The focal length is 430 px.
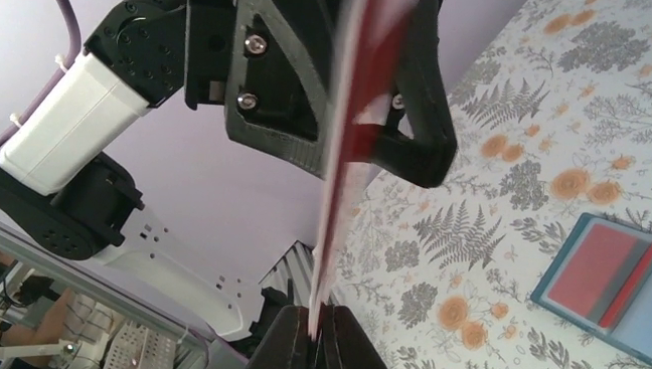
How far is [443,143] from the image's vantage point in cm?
11.4

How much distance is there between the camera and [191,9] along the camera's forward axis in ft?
0.512

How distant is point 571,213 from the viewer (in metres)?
0.466

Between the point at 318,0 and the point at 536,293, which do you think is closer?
the point at 318,0

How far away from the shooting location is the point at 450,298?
0.520 metres

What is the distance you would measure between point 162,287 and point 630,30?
0.653m

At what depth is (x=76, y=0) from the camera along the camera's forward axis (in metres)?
0.641

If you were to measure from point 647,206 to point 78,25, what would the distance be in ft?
2.549

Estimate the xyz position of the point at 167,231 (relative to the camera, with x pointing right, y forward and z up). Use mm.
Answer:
(-174, 470, -52)

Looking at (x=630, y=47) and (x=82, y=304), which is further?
(x=82, y=304)

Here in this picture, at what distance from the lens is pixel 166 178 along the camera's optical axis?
0.775 metres

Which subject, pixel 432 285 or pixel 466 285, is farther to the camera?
pixel 432 285

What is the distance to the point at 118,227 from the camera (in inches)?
16.64

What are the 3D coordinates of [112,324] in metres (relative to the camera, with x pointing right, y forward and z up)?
(-0.733, 1.458, -0.478)

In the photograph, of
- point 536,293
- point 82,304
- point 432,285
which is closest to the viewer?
point 536,293

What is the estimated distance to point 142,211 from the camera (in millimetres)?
450

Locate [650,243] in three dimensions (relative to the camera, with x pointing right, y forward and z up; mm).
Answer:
(279, 379, -51)

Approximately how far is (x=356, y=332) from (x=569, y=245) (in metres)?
0.424

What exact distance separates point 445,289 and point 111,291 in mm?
628

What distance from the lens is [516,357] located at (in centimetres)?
41.9

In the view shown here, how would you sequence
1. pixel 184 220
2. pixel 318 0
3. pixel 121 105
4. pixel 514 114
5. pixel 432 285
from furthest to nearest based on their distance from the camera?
1. pixel 184 220
2. pixel 514 114
3. pixel 432 285
4. pixel 121 105
5. pixel 318 0

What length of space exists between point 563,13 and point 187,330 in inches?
35.66

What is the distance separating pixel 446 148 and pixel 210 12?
0.103 meters
